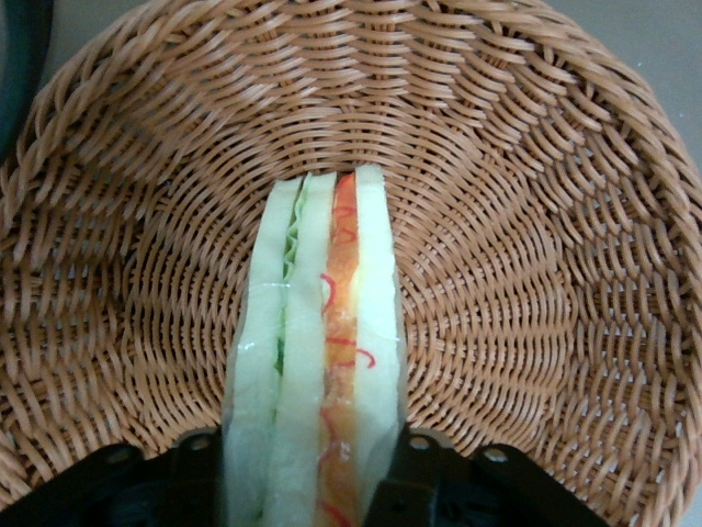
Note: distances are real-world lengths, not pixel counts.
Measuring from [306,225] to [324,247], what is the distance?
1.4 cm

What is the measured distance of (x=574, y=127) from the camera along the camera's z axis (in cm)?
16.8

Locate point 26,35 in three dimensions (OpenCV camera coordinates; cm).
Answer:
(-15.0, -10.7, 19.5)

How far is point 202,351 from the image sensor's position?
201 millimetres

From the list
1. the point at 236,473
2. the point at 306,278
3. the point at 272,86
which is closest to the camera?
the point at 236,473

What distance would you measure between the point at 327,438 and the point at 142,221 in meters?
0.14

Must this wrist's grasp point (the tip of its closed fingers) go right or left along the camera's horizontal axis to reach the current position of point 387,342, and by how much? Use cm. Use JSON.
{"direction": "right", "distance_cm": 2.2}

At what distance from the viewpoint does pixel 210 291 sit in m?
0.20

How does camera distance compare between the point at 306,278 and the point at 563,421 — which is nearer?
the point at 306,278

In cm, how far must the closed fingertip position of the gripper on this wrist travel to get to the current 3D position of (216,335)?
6.6

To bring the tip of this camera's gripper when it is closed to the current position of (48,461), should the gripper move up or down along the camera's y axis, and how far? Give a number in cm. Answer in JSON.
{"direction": "down", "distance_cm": 2.6}

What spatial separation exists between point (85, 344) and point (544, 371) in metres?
0.21

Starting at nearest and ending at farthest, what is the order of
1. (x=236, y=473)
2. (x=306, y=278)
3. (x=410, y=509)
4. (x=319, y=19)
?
(x=410, y=509), (x=236, y=473), (x=306, y=278), (x=319, y=19)

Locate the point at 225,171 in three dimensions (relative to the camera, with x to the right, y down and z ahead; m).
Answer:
(-0.058, -0.044, 0.193)

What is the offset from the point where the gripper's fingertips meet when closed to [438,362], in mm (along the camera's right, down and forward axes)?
(52, -8, 37)

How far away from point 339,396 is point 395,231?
98mm

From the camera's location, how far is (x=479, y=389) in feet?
0.66

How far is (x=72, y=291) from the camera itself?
0.18m

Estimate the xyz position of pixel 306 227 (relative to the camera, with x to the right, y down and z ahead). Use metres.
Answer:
(-0.017, -0.015, 0.152)

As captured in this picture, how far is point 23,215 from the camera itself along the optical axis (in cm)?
15.6

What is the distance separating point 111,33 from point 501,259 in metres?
0.18

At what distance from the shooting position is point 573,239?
196 millimetres

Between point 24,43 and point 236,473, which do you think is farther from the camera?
point 24,43

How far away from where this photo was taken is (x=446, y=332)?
20.0 centimetres

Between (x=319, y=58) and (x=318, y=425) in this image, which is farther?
(x=319, y=58)

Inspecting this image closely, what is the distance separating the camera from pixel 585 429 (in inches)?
7.66

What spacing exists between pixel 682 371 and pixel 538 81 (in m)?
0.13
